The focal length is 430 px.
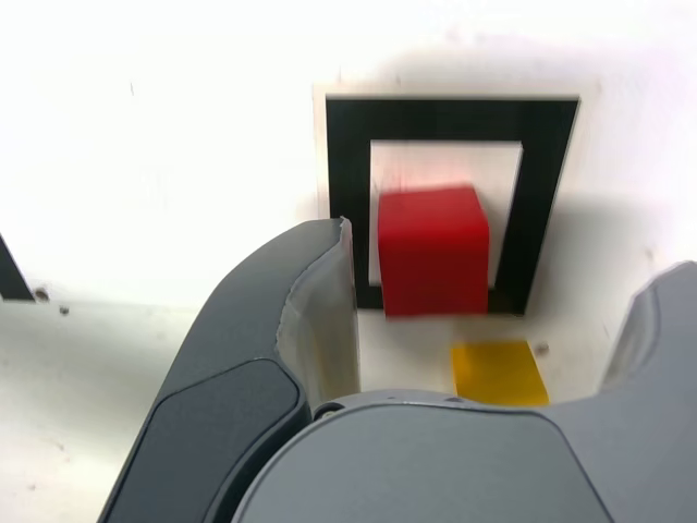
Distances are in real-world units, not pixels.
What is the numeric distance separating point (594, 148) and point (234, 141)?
0.146m

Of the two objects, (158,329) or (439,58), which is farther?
(158,329)

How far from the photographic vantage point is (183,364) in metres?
0.077

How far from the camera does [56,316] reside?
0.794 ft

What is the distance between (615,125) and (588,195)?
1.15 inches

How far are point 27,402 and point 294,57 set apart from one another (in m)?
0.292

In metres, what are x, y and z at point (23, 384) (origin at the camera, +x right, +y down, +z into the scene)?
(-0.212, 0.080, 0.277)

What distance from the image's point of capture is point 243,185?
0.620ft

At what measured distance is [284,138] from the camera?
0.176 meters

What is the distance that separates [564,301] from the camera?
20.8cm

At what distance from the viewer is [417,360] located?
236 millimetres

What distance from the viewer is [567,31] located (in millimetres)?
147

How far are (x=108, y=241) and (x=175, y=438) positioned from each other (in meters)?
0.177

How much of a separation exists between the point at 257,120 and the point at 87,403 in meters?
0.232

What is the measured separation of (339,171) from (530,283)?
0.107 m

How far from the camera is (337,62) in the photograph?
0.522 ft

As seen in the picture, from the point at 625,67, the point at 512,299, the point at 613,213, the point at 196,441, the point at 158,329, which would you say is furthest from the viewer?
the point at 158,329

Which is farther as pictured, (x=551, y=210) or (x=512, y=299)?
(x=512, y=299)

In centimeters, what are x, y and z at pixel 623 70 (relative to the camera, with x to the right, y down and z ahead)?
(10.1, -7.0, 15.3)

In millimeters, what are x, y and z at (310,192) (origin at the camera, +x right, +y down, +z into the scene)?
(-15, -31, 188)

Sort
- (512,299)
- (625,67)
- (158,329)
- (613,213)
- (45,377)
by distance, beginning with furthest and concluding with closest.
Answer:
1. (45,377)
2. (158,329)
3. (512,299)
4. (613,213)
5. (625,67)

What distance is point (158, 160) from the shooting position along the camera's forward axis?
186 millimetres
